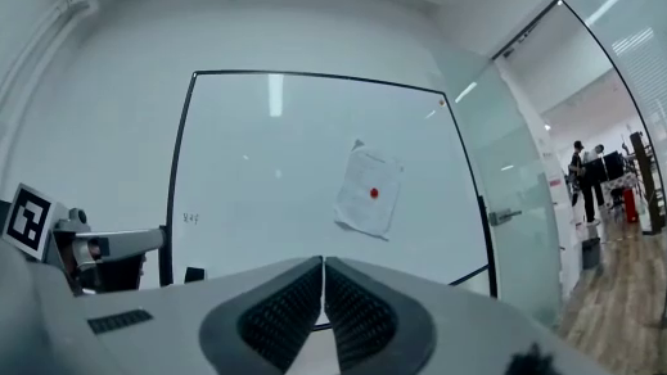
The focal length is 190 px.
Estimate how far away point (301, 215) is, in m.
0.556
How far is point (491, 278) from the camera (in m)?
0.638
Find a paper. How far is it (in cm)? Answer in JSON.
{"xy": [365, 202], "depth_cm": 61.4}
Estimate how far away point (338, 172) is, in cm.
62.6
